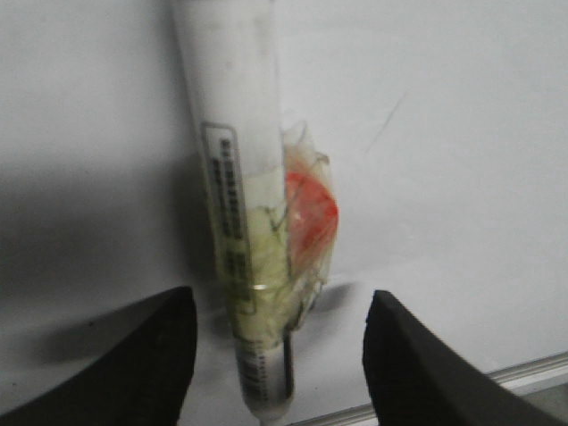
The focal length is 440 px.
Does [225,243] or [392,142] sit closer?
[225,243]

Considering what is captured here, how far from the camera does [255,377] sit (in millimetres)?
108

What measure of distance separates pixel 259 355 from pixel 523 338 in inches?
5.34

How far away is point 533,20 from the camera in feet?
0.330

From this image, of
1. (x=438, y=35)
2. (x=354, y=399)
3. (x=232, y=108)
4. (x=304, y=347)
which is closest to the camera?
(x=232, y=108)

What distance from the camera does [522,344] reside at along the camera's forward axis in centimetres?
18.8

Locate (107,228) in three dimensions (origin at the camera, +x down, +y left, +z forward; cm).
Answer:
(0.3, 4.1, 10.3)

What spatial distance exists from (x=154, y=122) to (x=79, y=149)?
1.6 cm

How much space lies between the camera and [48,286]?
0.109 metres

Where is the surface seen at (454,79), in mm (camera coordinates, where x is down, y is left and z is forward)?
(-32, -41, 104)

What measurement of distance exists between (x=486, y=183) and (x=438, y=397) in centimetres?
7.5

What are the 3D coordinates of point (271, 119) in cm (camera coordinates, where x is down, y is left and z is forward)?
(-1.6, 0.2, 7.2)

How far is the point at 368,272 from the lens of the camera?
13.7cm

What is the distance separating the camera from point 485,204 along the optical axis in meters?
0.132

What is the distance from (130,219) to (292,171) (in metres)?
0.040

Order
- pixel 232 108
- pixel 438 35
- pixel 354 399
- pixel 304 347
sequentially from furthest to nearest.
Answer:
pixel 354 399 > pixel 304 347 > pixel 438 35 > pixel 232 108

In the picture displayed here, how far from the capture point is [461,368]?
0.081 meters

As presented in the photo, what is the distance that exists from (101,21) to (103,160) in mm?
28

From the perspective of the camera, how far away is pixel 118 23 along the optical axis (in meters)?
0.080

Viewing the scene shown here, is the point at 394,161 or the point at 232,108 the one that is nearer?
the point at 232,108

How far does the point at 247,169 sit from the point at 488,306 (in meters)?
0.129

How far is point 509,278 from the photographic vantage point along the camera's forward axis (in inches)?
6.19

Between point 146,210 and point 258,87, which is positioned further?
point 146,210
